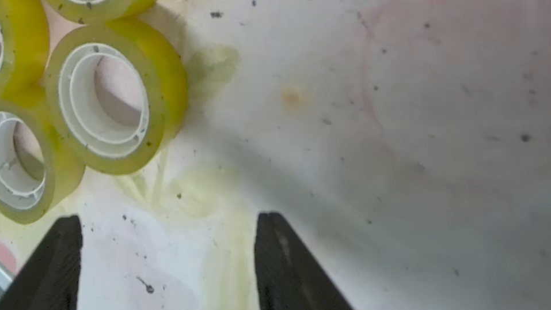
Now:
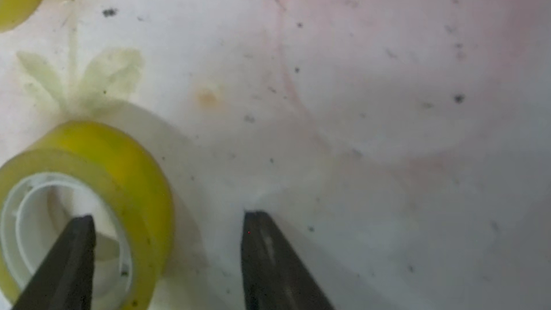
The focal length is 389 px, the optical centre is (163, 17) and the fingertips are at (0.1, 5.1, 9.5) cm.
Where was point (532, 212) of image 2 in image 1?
out of view
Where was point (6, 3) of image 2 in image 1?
out of view
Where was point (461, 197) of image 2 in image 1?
[512, 222]
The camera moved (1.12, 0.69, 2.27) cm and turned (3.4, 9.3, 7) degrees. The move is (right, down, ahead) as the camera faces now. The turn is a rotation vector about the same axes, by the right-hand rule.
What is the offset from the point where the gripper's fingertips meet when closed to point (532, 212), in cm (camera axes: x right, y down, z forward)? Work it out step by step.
Match in image 1: out of view, so can't triangulate
Estimated depth ~ 8.1 cm
Right of the camera ~ 7.7 cm
Down from the camera ~ 3.8 cm
From the fingertips = (right, down, depth) - fingertips = (7.7, 3.8, 8.1) - (0.1, 5.1, 9.5) = (7.6, -1.3, -1.4) cm
Between the fingers? no
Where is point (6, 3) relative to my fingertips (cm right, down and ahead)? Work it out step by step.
Match in image 1: out of view, so can't triangulate
Estimated depth ~ 9.4 cm
Right of the camera = (x - centre x) * depth / focal length = (6 - 163) * 9.4 / 389 = -3.8 cm
Down from the camera = (y - centre y) * depth / focal length = (3 - 17) * 9.4 / 389 = -0.3 cm
From the fingertips = (right, down, depth) - fingertips = (-3.8, -0.3, 9.4) - (0.1, 5.1, 9.5) = (-3.9, -5.4, -0.1) cm
Between the fingers? no
